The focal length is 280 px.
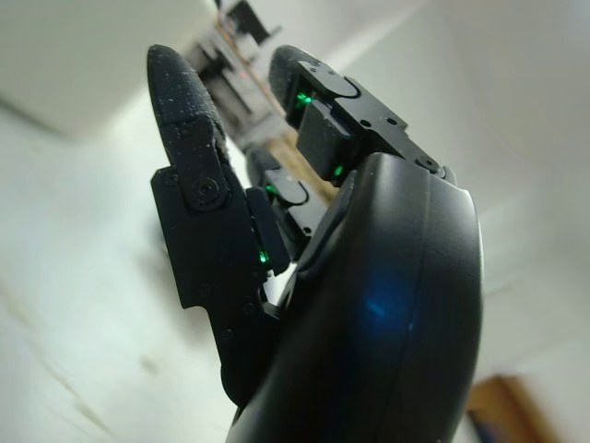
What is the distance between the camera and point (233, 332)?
0.068 metres

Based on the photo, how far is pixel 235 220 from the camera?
73 millimetres
